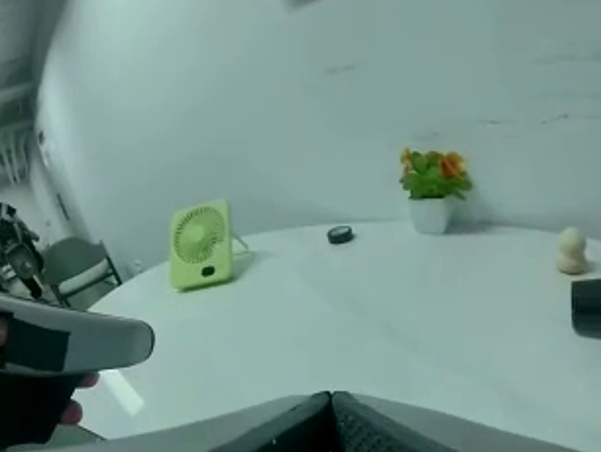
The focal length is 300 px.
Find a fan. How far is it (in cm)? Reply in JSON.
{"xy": [203, 226], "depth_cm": 55.3}
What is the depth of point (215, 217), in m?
0.557
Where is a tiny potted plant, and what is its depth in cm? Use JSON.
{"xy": [435, 179], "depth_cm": 44.7}
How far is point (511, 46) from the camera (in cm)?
35.1
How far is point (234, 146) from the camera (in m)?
0.775
